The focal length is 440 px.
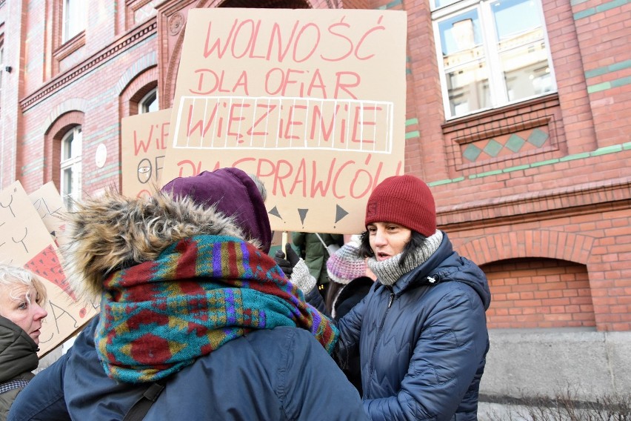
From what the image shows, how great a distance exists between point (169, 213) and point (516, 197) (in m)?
3.92

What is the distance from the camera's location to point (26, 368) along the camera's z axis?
169 centimetres

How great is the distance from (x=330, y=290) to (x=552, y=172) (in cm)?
277

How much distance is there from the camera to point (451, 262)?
1625mm

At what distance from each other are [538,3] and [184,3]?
4985mm

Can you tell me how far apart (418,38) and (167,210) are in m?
4.91

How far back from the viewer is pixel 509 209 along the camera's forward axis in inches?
166

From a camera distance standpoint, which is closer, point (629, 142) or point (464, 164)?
point (629, 142)

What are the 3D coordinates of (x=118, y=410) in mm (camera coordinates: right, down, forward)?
(-398, 403, 896)

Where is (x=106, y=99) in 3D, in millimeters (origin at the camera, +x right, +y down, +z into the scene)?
(-3880, -2053, 8242)

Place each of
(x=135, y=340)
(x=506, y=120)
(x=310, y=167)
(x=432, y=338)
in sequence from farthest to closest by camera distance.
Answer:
(x=506, y=120) → (x=310, y=167) → (x=432, y=338) → (x=135, y=340)

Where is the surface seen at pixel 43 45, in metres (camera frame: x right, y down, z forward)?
(-6.01, -3.64, 9.81)

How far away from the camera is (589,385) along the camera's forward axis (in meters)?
3.74

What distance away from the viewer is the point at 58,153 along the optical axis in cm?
969

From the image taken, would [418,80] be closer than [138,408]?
No

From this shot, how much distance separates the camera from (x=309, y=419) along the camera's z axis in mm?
844

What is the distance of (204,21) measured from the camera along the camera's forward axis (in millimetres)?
2682

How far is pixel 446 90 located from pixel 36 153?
8937mm

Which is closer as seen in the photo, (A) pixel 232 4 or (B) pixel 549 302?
(B) pixel 549 302

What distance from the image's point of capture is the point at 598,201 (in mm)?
3846

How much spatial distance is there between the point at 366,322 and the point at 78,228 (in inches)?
45.3

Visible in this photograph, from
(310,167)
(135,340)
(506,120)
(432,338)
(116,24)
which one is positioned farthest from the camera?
(116,24)

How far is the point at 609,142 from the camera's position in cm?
393
